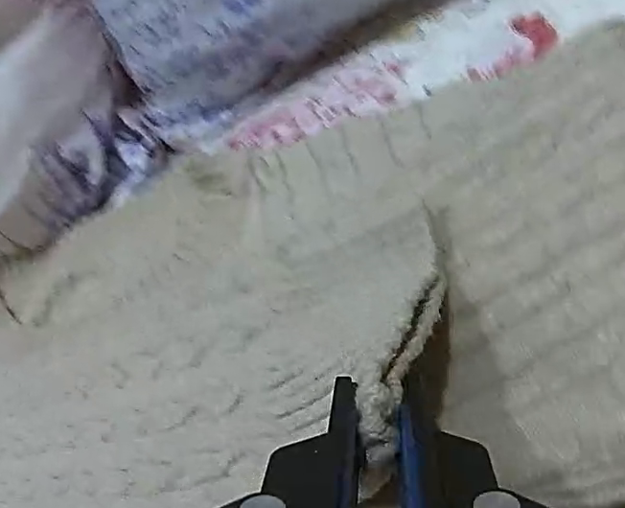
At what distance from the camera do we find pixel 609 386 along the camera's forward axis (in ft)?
0.36

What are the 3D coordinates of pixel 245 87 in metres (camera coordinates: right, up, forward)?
(-0.037, 0.089, 0.309)

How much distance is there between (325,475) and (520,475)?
0.04 m

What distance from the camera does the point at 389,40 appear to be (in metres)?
0.28

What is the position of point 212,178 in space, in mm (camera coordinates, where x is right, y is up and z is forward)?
(-48, 35, 275)

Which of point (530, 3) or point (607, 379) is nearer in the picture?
point (607, 379)

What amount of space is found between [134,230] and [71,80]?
0.09 m

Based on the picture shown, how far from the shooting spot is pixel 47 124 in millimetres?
290

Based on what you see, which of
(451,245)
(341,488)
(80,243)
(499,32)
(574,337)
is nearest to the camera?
(341,488)

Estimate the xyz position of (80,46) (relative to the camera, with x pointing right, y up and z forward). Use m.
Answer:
(-0.127, 0.109, 0.284)

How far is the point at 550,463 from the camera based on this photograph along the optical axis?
0.11 m

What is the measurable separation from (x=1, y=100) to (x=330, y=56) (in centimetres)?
18.3

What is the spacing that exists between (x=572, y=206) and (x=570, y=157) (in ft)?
0.06

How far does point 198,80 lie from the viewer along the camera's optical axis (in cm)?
30.4

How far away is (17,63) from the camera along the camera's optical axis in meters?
0.28

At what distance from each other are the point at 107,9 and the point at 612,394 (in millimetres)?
291

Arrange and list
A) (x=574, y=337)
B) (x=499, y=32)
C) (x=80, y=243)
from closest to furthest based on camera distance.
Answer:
(x=574, y=337) < (x=499, y=32) < (x=80, y=243)

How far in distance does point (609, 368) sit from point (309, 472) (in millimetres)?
66

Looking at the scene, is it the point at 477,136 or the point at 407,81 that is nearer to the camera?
the point at 477,136

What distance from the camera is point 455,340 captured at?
0.14m

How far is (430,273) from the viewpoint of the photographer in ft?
0.50

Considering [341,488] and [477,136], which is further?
[477,136]

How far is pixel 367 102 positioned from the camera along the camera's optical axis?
25.6cm
